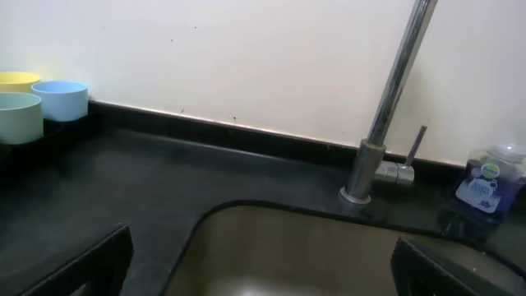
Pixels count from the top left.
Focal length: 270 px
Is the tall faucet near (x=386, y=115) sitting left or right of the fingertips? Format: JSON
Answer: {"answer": "right"}
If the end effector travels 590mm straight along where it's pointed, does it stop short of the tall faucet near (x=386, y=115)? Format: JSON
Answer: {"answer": false}
